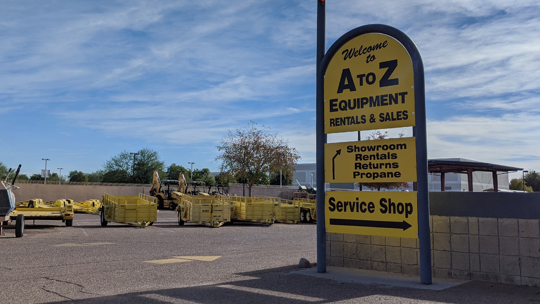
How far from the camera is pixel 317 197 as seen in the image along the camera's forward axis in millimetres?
8141

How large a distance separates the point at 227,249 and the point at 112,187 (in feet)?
134

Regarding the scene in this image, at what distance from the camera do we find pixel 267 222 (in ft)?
74.8

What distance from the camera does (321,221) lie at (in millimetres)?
7988

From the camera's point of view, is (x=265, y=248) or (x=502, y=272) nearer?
(x=502, y=272)

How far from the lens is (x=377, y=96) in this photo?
7.47 m

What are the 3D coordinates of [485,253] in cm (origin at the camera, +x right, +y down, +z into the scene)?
(331, 156, 675)

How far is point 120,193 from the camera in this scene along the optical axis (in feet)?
165

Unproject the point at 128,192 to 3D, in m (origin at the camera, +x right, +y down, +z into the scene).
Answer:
(-16.42, 4.65, 50.88)

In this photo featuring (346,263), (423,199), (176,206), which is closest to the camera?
(423,199)

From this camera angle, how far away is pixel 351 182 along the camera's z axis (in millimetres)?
7879

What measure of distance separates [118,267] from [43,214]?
9.54 metres

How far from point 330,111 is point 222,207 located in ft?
46.5

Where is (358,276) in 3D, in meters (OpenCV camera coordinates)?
(1.49, 2.10, 7.43)

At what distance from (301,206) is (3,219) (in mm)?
15632

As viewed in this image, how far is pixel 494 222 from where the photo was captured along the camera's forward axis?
667 cm

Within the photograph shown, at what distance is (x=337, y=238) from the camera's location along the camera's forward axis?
8438 millimetres

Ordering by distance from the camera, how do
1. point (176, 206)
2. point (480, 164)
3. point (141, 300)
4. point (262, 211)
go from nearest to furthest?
point (141, 300) < point (480, 164) < point (262, 211) < point (176, 206)

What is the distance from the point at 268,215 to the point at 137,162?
5343 centimetres

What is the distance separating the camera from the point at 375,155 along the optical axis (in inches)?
292

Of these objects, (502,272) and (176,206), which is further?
(176,206)

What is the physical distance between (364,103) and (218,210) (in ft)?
48.4

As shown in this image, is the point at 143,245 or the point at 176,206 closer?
the point at 143,245
